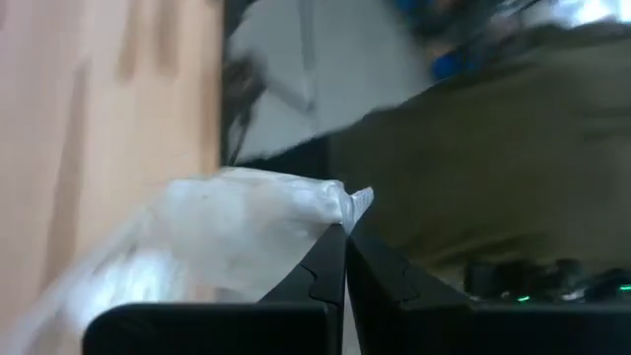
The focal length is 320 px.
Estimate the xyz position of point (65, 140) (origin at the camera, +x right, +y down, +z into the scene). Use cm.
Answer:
(-19.6, -3.1, 24.6)

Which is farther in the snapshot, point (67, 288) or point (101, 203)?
point (101, 203)

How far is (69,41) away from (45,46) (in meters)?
0.019

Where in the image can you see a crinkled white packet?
(246, 227)

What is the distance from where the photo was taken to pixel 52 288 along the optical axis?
21.9 cm

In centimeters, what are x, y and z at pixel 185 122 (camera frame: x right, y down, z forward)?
(-14.4, -6.3, 34.7)

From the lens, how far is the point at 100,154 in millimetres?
265

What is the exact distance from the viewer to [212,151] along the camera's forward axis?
1.220 feet

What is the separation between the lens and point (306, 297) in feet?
0.195

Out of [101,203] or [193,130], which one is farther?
[193,130]

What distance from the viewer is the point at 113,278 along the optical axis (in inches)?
9.45

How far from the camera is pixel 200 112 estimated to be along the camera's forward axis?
1.209 feet

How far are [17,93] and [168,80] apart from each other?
0.133 m

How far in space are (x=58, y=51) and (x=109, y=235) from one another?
15.4 cm

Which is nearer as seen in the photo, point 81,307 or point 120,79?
point 81,307

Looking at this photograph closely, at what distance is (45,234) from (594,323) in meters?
0.292

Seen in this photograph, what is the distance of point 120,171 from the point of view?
0.906 feet

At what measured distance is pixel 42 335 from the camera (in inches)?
7.97
